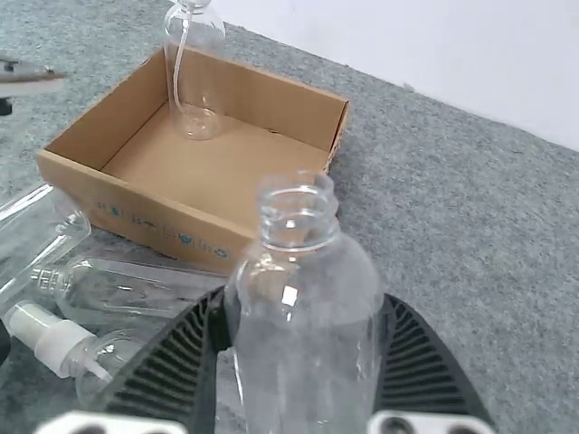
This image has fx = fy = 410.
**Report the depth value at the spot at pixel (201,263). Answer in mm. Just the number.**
278

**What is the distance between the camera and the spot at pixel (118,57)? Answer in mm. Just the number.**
441

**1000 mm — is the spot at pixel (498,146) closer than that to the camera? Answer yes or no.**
yes

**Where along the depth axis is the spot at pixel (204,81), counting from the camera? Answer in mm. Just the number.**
349

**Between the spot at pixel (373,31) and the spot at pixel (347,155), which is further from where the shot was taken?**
spot at pixel (373,31)

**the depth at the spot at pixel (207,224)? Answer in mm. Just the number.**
246

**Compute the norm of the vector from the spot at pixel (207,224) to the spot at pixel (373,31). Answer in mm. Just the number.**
340

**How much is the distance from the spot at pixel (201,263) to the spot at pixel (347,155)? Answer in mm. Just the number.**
185

